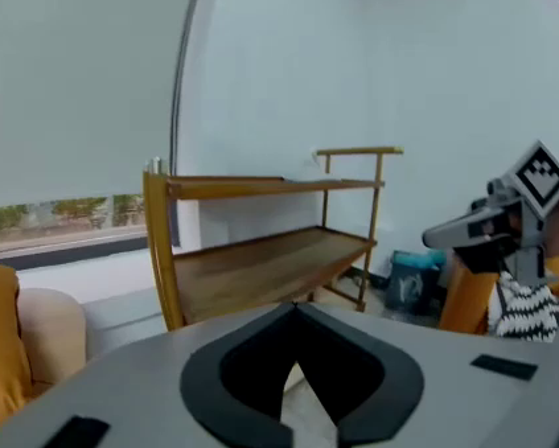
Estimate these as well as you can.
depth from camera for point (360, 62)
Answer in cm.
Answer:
about 99.0 centimeters
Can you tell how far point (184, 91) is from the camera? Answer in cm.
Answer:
about 54.7 centimeters
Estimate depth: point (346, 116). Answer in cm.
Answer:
about 98.1 centimeters
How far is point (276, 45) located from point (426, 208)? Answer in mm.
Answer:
about 1083 millimeters
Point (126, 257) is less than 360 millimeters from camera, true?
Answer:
nope
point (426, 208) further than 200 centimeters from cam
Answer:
nope
